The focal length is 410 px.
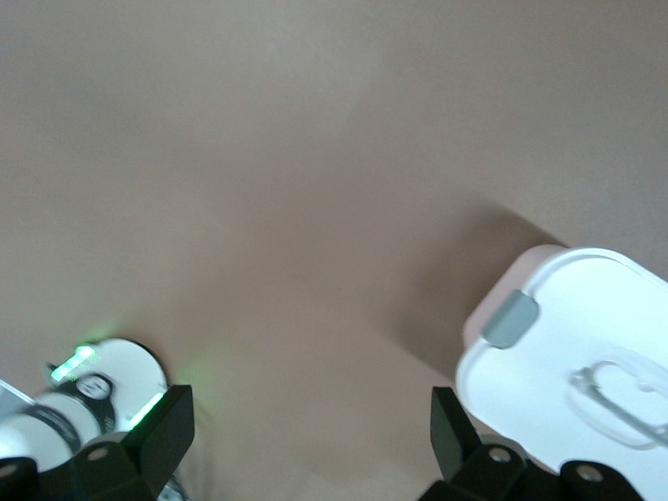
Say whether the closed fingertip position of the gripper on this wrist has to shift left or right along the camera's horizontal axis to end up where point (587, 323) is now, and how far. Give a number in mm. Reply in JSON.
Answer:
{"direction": "right", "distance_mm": 271}

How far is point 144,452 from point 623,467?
540mm

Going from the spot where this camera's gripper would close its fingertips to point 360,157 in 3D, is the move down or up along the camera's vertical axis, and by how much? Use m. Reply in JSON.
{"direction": "up", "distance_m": 0.199}

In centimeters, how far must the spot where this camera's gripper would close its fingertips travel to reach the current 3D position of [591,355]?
38.7

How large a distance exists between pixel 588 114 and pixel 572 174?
76 mm

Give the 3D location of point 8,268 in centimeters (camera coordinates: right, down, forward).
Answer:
(-56.9, 2.4, 69.5)

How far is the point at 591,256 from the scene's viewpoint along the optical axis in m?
0.403

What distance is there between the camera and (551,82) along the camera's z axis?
19.95 inches

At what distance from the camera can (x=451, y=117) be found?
0.534 metres

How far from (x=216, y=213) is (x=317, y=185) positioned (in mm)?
163

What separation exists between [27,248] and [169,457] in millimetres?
727

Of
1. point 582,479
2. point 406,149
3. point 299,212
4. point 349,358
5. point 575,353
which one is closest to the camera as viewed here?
point 582,479

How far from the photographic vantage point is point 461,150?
54.2 cm

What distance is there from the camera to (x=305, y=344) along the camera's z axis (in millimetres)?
646

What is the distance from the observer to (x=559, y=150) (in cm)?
52.4

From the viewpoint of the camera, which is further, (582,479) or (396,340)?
(396,340)

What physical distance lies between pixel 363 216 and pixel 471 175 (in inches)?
6.18

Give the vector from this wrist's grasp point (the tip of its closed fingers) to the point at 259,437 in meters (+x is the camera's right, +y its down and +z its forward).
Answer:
(-0.126, 0.257, 0.539)

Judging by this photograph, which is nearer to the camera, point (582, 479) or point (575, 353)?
point (582, 479)

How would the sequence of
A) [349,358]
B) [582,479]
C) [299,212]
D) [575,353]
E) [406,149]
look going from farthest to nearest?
[349,358], [299,212], [406,149], [575,353], [582,479]

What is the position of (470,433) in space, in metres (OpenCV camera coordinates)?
(0.038, 0.052, 0.116)

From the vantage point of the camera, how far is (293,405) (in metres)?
0.677

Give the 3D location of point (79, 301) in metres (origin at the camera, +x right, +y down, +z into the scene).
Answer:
(-0.442, 0.079, 0.690)

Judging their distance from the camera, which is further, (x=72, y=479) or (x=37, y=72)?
(x=37, y=72)

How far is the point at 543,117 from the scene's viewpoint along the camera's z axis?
51.7cm

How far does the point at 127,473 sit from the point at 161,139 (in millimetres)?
592

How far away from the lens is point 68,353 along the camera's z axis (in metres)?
0.720
